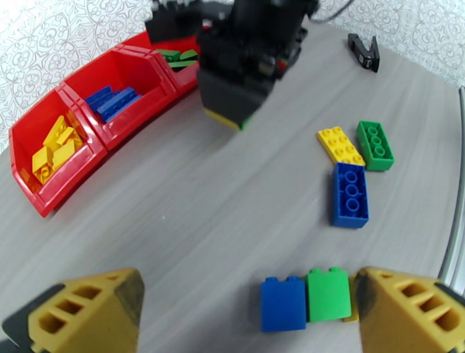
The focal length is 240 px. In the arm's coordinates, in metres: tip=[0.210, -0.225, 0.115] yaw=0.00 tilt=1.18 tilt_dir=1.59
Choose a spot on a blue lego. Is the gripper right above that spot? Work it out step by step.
Blue lego: pixel (283, 298)
Spot straight below the gripper: (250, 313)
Offset right in the picture ≈ 0.024 m
Offset up in the picture ≈ 0.008 m
Picture right, in the arm's axes = (cos(yaw), sin(yaw)) = (cos(0.00), sin(0.00)) = (1.000, 0.000)
Picture up, in the arm's axes = (-sin(yaw), cos(yaw)) = (0.000, 1.000)
Move = offset right × picture right + offset up × picture up = 0.024 × (1.000, 0.000) + 0.008 × (0.000, 1.000) = (0.024, 0.008) m
New position = tip + move = (0.210, -0.225) + (0.024, 0.008) = (0.234, -0.217) m
Length of the move = √(0.024² + 0.008²) = 0.025 m
Lined up (within 0.02 m)? 0.025 ≥ 0.02, so no
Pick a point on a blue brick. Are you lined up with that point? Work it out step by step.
Blue brick: pixel (349, 180)
Spot straight below the gripper: (250, 313)
Offset right in the picture ≈ 0.100 m
Offset up in the picture ≈ 0.115 m
Picture right, in the arm's axes = (cos(yaw), sin(yaw)) = (cos(0.00), sin(0.00)) = (1.000, 0.000)
Picture up, in the arm's axes = (-sin(yaw), cos(yaw)) = (0.000, 1.000)
Move = offset right × picture right + offset up × picture up = 0.100 × (1.000, 0.000) + 0.115 × (0.000, 1.000) = (0.100, 0.115) m
New position = tip + move = (0.210, -0.225) + (0.100, 0.115) = (0.310, -0.110) m
Length of the move = √(0.100² + 0.115²) = 0.152 m
Lined up (within 0.02 m)? 0.152 ≥ 0.02, so no
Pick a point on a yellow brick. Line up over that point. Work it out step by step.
Yellow brick: pixel (341, 150)
Spot straight below the gripper: (250, 313)
Offset right in the picture ≈ 0.107 m
Offset up in the picture ≈ 0.164 m
Picture right, in the arm's axes = (cos(yaw), sin(yaw)) = (cos(0.00), sin(0.00)) = (1.000, 0.000)
Picture up, in the arm's axes = (-sin(yaw), cos(yaw)) = (0.000, 1.000)
Move = offset right × picture right + offset up × picture up = 0.107 × (1.000, 0.000) + 0.164 × (0.000, 1.000) = (0.107, 0.164) m
New position = tip + move = (0.210, -0.225) + (0.107, 0.164) = (0.317, -0.061) m
Length of the move = √(0.107² + 0.164²) = 0.196 m
Lined up before the move (within 0.02 m)? 0.196 ≥ 0.02, so no
